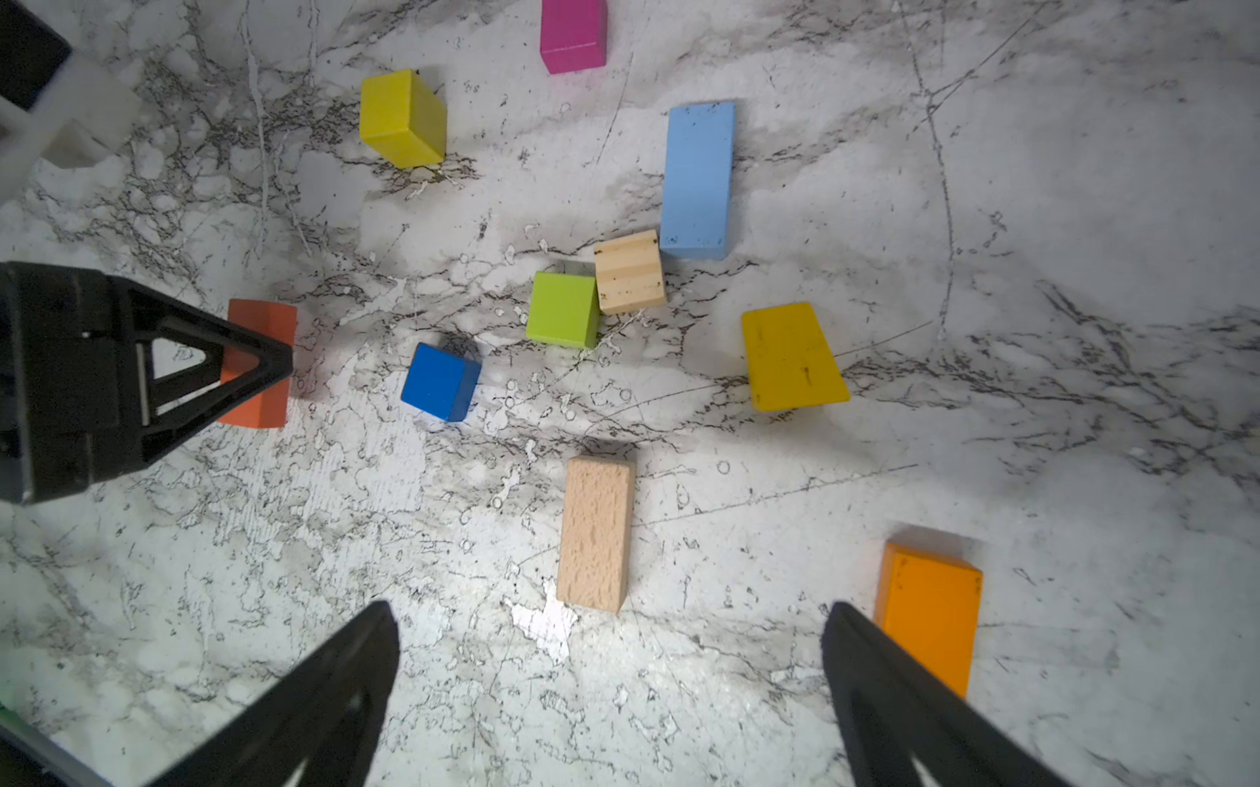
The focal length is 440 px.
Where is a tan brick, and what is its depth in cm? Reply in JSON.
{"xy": [596, 535], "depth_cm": 19.1}
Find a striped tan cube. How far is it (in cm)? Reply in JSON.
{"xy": [629, 271], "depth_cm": 19.7}
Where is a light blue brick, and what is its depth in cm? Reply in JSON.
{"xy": [699, 181], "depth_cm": 19.1}
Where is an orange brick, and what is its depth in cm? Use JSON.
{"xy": [930, 614], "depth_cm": 16.0}
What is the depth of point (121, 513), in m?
0.286
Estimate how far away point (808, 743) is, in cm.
17.9
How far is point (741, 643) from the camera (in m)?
0.188
